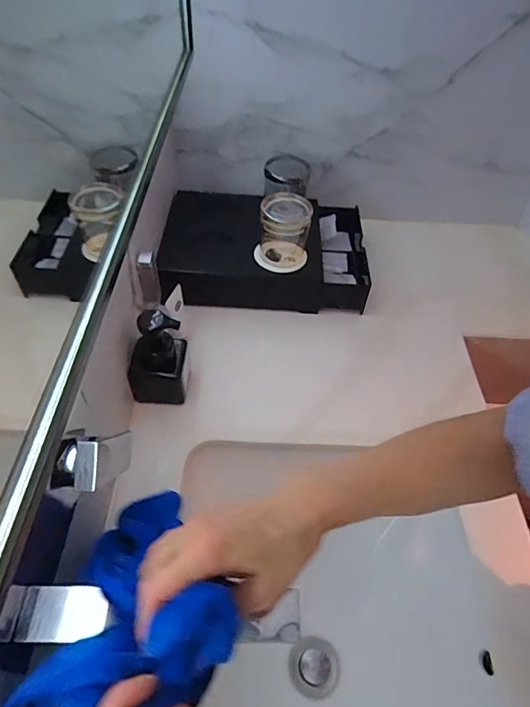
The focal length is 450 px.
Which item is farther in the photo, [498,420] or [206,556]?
[498,420]

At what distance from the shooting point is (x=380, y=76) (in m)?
0.747

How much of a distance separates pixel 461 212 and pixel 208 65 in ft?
1.827

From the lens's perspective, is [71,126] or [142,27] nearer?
[142,27]

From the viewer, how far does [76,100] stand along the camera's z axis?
30.97 inches

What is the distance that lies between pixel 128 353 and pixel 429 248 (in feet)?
2.382

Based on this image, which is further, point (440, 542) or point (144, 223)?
point (144, 223)

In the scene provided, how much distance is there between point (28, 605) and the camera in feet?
1.072

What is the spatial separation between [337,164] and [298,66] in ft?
0.605

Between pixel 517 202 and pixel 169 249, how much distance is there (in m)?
0.683

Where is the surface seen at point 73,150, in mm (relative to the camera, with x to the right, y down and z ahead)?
(-352, -372, 828)

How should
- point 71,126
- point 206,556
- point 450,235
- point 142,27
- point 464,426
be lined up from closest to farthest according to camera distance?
1. point 206,556
2. point 464,426
3. point 142,27
4. point 71,126
5. point 450,235

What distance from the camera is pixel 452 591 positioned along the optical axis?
536mm

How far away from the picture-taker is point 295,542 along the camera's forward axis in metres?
0.316

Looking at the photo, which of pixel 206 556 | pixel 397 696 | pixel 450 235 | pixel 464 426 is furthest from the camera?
pixel 450 235

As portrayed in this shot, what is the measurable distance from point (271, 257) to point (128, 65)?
0.397 m

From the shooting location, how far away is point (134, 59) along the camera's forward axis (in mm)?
730

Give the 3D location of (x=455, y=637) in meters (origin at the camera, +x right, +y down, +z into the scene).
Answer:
(0.219, 0.326, 0.518)

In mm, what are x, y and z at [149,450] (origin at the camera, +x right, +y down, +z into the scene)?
(-149, 126, 585)

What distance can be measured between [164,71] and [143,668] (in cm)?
80.6

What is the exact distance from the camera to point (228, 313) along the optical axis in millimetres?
749

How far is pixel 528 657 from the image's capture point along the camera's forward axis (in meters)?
0.486

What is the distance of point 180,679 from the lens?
0.914ft
